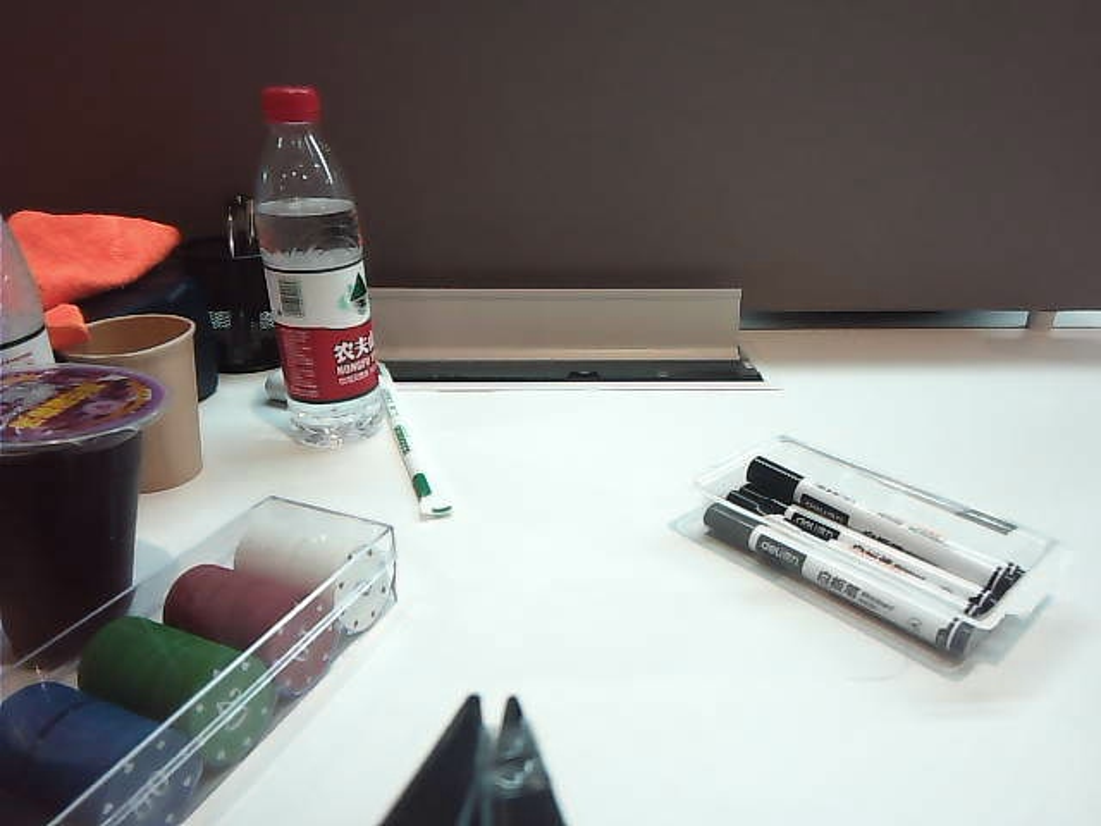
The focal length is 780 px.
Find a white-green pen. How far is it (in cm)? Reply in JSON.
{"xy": [410, 458], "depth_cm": 51.2}
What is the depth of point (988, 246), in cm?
72.7
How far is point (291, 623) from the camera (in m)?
0.312
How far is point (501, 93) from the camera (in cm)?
65.5
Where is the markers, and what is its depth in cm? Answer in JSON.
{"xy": [861, 546], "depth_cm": 39.8}
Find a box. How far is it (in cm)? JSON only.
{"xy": [1031, 548], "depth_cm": 38.3}
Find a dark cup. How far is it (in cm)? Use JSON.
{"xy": [69, 499], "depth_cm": 31.4}
